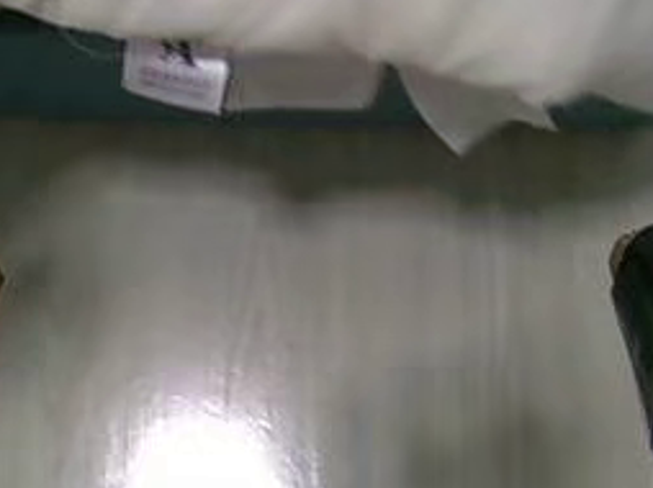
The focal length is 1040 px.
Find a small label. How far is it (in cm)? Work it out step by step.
Location: (178, 73)
Endpoints: (125, 61), (228, 86)
Apparent span = √((228 - 125)² + (86 - 61)²) = 106 px
True span ≈ 3.9 cm
Distance = focal length × true span / apparent span = 1040 × 3.9 / 106 = 38.3 cm
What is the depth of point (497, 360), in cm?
64.9
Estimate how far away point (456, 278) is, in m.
0.665
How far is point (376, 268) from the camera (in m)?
0.670
